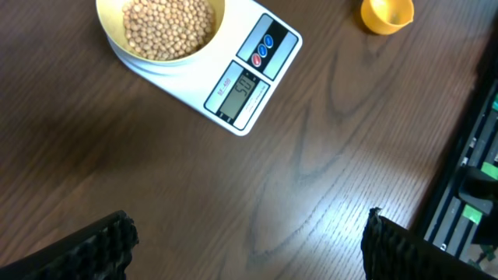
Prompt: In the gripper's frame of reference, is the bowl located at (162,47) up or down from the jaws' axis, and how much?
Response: up 4.4 centimetres

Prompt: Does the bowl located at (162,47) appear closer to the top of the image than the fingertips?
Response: yes

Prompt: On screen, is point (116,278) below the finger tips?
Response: yes

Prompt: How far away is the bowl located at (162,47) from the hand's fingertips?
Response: 23.3 centimetres

